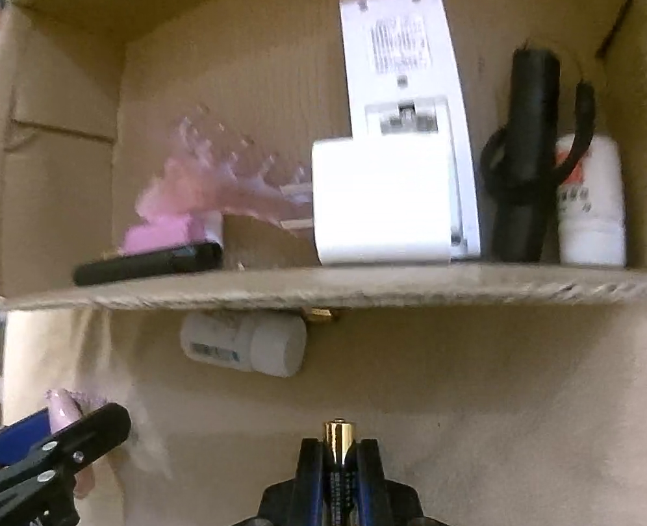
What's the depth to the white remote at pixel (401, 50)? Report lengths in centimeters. Maybe 13.9 centimeters.
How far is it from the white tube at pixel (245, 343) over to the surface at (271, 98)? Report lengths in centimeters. Around 11.7 centimeters, point to point.
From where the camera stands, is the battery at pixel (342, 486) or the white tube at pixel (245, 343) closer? Should be the battery.
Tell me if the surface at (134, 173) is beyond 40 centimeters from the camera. no
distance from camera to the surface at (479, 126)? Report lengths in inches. That's 5.6 inches.
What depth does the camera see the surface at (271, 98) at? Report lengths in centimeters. It's 18.2 centimeters away.
